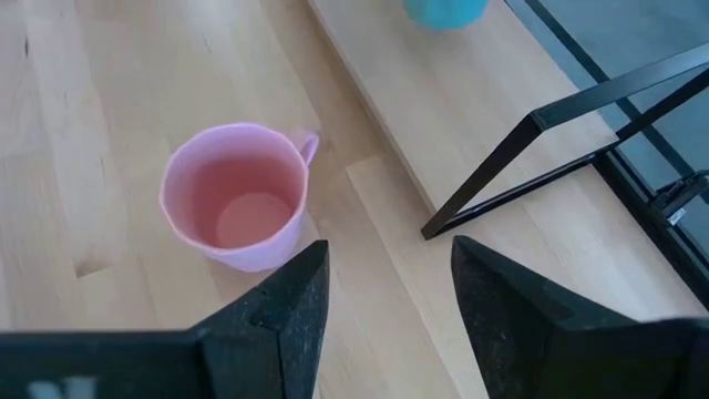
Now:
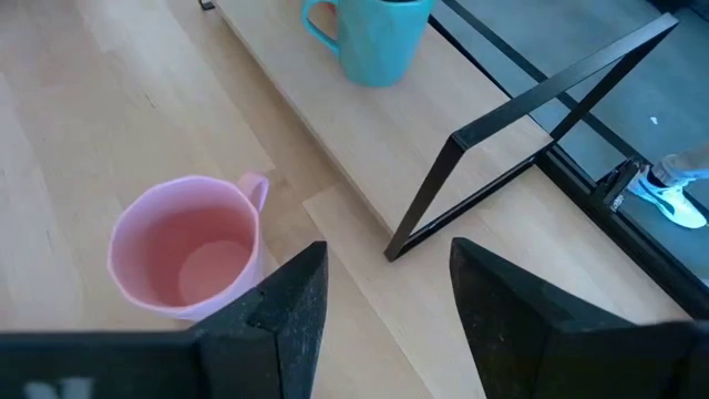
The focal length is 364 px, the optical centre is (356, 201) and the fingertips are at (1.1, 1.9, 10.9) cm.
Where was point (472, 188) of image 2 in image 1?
[524, 178]
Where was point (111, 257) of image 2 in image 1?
[163, 192]
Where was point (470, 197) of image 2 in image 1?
[519, 187]
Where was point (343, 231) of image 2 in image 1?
[384, 202]
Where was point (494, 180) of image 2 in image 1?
[548, 172]
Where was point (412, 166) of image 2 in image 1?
[463, 146]
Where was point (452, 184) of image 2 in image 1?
[508, 169]
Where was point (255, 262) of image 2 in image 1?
[298, 220]
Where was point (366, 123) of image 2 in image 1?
[422, 95]
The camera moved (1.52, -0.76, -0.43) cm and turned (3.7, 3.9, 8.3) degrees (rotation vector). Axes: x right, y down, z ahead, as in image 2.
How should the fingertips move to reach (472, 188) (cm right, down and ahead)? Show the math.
In image 1: (524, 178)
Lens distortion: small
Corrected for the turn = (524, 178) rotated by (-3.7, -3.9, -8.3) degrees = (491, 180)
Parallax in x = 491 - 472 = 19 px
Pixels from centre = 491 - 356 = 135 px
Depth = (focal length * move right - pixels from centre * move ahead) / parallax = (364 * 1.52 - 135 * (-0.43)) / 19 = (553.28 - (-58.05)) / 19 = 611.33 / 19 = 32.2 cm
Right of the camera = (x - centre x) * depth / focal length = (472 - 356) * 32.2 / 364 = 10.3 cm
Down from the camera = (y - centre y) * depth / focal length = (188 - 201) * 32.2 / 364 = -1.2 cm
From the fingertips = (right, down, depth) - fingertips = (10.3, -1.2, 32.2) - (1.1, 1.9, 10.9) = (9.2, -3.1, 21.3) cm
Between the fingers? no
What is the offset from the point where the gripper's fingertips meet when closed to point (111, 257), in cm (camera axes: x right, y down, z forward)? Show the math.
In image 1: (163, 192)
Lens distortion: small
Corrected for the turn = (163, 192) rotated by (-3.7, -3.9, -8.3) degrees = (132, 247)
Parallax in x = 132 - 111 = 21 px
Pixels from centre = 132 - 356 = -224 px
Depth = (focal length * move right - pixels from centre * move ahead) / parallax = (364 * 1.52 - (-224) * (-0.43)) / 21 = (553.28 - 96.32) / 21 = 456.96 / 21 = 21.8 cm
Right of the camera ~ -14.9 cm
Down from the camera ~ 3.4 cm
From the fingertips = (right, down, depth) - fingertips = (-14.9, 3.4, 21.8) - (1.1, 1.9, 10.9) = (-16.0, 1.5, 10.9) cm
Between the fingers? no
